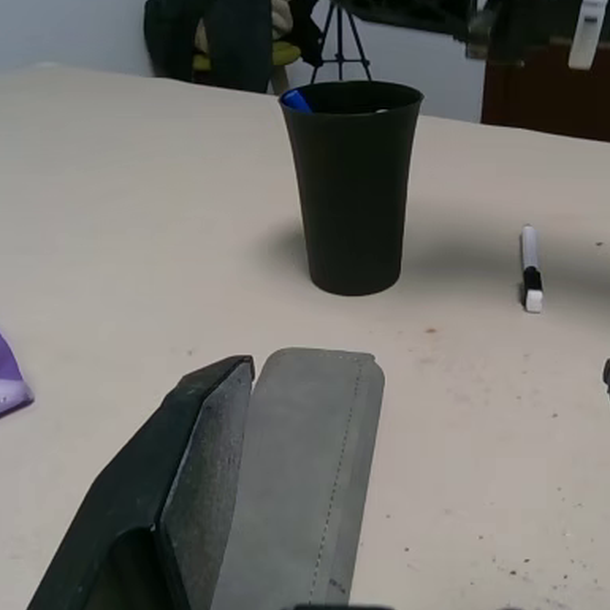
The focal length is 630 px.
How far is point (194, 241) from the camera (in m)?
0.457
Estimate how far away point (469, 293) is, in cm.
38.7
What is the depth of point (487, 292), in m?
0.388
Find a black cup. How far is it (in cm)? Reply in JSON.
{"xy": [354, 143], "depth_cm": 32.8}
